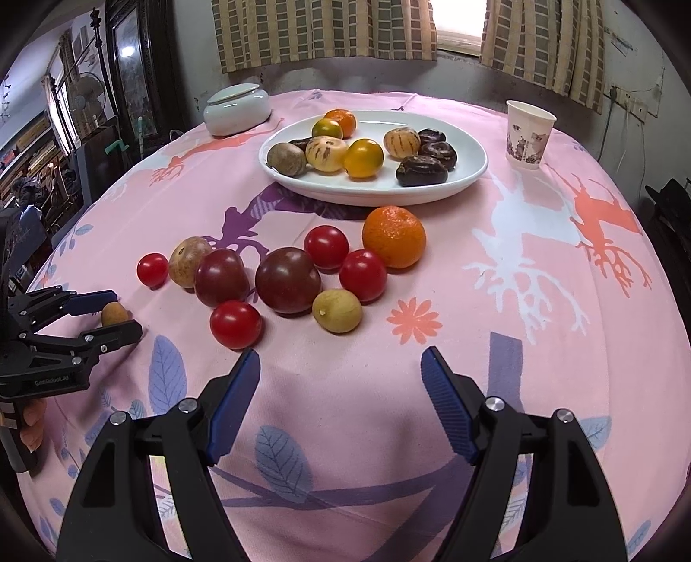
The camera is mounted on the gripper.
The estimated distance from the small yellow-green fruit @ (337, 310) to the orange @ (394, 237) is 6.1 centimeters.
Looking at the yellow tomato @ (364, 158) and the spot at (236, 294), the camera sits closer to the spot at (236, 294).
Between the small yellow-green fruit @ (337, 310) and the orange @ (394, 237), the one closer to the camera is the small yellow-green fruit.
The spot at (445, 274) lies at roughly 17.5 centimeters from the camera.
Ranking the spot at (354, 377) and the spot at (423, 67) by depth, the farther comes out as the spot at (423, 67).
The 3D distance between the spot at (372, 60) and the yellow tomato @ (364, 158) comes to 88.8 centimeters.
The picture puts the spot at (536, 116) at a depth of 20.4 centimeters.
